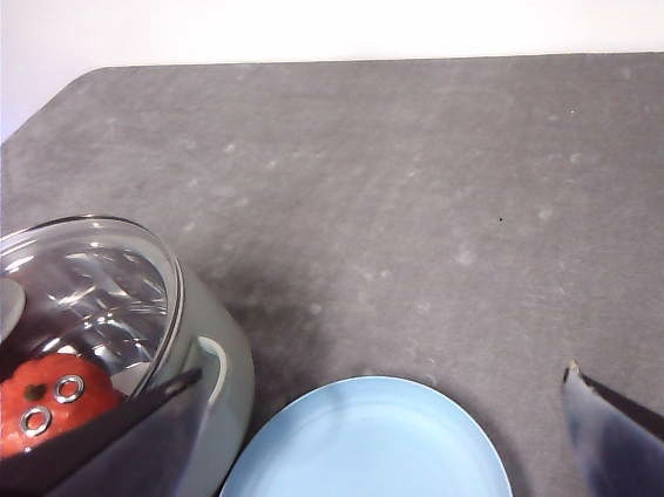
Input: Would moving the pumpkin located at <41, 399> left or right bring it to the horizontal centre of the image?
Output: Right.
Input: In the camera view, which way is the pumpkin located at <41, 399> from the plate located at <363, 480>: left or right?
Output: Left.
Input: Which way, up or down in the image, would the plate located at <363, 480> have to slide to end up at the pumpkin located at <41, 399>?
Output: Up.
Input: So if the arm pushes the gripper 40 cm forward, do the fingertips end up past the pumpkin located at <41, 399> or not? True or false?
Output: True.
